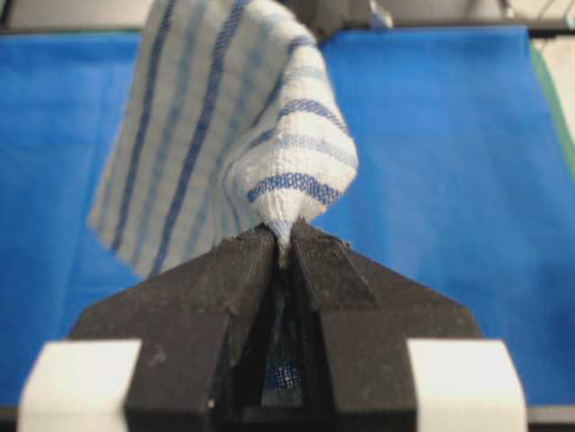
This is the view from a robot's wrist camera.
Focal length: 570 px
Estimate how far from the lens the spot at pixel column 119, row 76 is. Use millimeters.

The spot at pixel column 119, row 76 sits about 697 millimeters away.

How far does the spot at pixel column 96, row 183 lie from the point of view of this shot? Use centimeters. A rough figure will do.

Close to 61 centimeters.

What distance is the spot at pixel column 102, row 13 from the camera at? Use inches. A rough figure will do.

30 inches, roughly.

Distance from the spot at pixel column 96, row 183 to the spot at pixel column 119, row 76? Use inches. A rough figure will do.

I'd say 6 inches.

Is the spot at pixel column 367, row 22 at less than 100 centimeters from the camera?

yes

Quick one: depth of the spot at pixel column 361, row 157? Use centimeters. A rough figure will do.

It's about 63 centimeters away.

